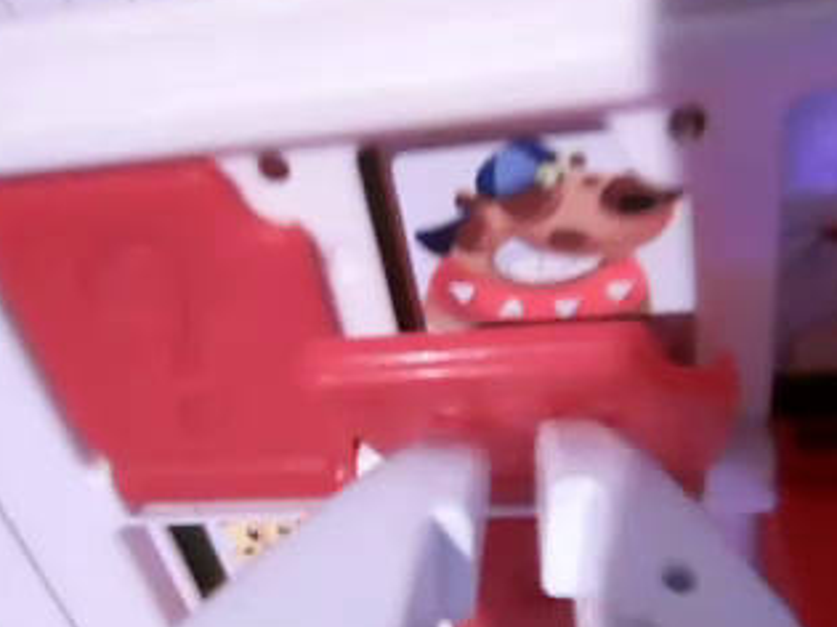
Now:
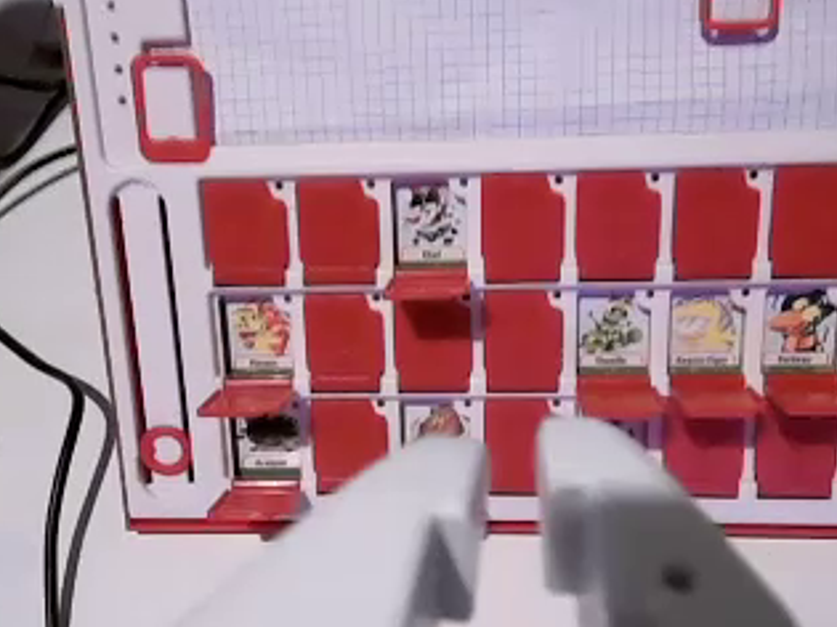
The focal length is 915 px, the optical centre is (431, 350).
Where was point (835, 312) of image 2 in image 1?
out of view
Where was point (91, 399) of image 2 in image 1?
hidden
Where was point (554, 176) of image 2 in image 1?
out of view
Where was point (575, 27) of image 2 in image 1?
out of view
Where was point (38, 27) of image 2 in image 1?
out of view
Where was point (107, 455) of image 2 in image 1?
out of view
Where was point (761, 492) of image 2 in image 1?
out of view
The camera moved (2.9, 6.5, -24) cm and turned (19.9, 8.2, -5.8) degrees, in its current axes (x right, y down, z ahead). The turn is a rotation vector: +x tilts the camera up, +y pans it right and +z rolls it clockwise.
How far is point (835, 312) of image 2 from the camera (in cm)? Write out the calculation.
Same point in image 1: out of view, so can't triangulate
Depth by eye ≈ 31.0 cm
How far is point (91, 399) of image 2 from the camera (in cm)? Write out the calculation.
Same point in image 1: hidden, so can't triangulate
Depth by eye ≈ 38.3 cm
